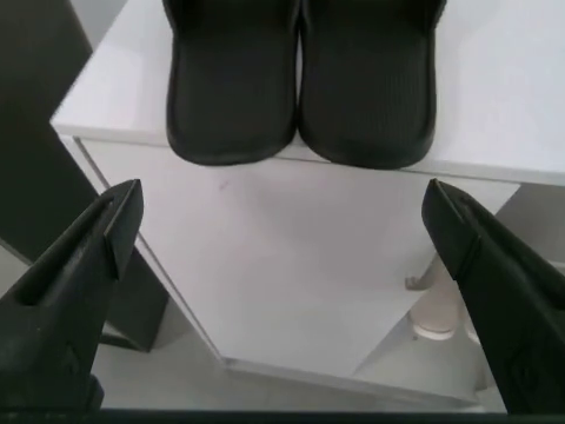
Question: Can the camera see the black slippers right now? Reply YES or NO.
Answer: YES

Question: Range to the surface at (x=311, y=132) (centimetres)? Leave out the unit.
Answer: 22.1

